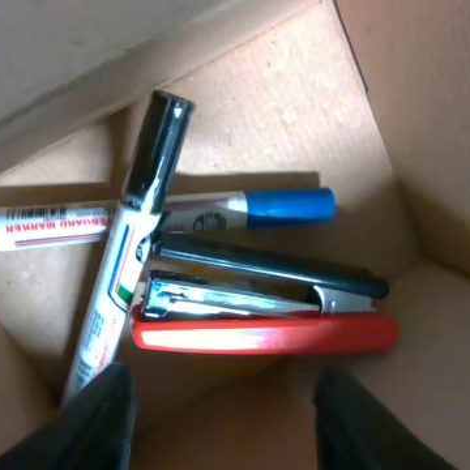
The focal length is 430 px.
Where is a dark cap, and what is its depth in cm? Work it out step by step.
Location: (159, 135)
Edge pixels: (139, 209), (174, 96)
Span in the image = sqrt((174 - 139)**2 + (209 - 96)**2) = 118 px
Real span ~ 3.6 cm
Depth = focal length * real span / span in the image = 430 * 3.6 / 118 = 13.1 cm
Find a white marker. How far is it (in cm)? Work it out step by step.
Location: (137, 217)
Edge pixels: (107, 245), (147, 257)
Span in the image = sqrt((147 - 107)**2 + (257 - 245)**2) = 42 px
Real span ~ 1.3 cm
Depth = focal length * real span / span in the image = 430 * 1.3 / 42 = 13.3 cm
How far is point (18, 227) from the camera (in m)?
0.150
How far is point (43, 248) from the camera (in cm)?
17.1
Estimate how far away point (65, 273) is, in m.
0.176
